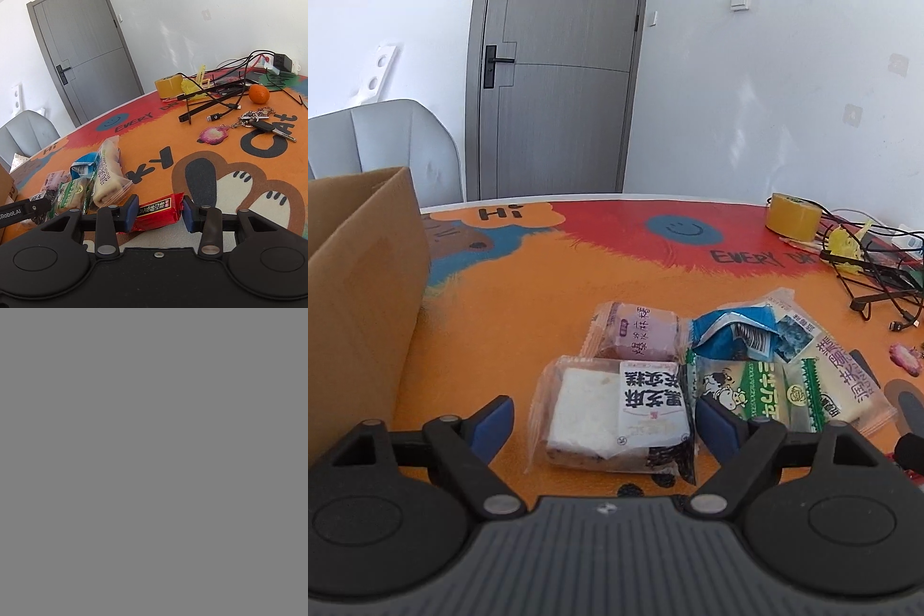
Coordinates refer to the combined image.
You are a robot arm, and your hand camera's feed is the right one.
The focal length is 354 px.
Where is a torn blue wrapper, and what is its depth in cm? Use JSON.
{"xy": [734, 327], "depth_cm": 19.8}
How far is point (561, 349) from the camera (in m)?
0.21
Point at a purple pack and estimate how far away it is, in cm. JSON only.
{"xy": [639, 332], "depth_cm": 19.7}
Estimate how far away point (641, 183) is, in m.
1.69
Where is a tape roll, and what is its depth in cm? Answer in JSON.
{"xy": [793, 221], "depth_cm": 41.8}
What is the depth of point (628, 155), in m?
1.77
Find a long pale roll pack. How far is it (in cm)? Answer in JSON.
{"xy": [843, 375], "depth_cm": 16.2}
